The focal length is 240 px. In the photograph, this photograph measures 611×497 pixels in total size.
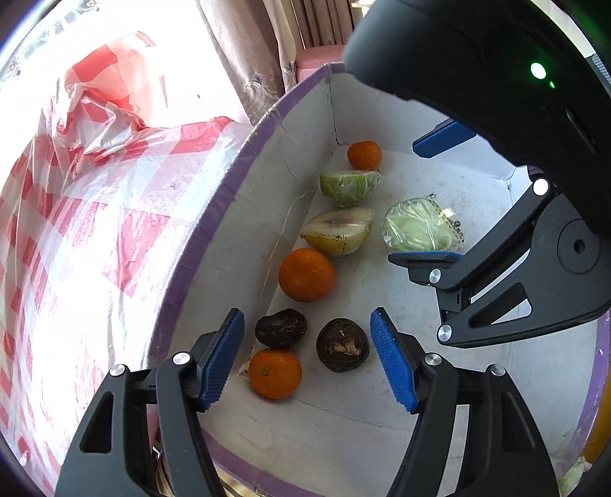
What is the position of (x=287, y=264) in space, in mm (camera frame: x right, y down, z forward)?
(-15, 8, 181)

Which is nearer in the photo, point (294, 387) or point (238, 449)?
point (238, 449)

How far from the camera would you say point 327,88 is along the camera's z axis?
202 mm

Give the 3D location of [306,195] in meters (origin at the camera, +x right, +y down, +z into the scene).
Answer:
(0.000, -0.059, 0.233)

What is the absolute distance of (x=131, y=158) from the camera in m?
0.187

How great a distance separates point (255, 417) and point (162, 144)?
0.236m

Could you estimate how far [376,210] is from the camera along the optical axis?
227 millimetres

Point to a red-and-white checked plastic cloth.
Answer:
(76, 229)

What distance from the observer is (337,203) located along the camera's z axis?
0.212 meters

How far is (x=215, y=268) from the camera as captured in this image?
0.128 metres

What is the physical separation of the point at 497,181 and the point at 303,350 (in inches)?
11.65

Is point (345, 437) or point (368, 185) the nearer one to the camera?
point (345, 437)

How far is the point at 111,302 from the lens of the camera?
0.111m

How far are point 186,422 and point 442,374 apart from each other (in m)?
0.078

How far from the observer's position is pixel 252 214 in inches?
6.11

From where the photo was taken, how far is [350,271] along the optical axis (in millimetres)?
205

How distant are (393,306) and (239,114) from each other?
3.560ft

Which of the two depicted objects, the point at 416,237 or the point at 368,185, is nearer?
the point at 416,237
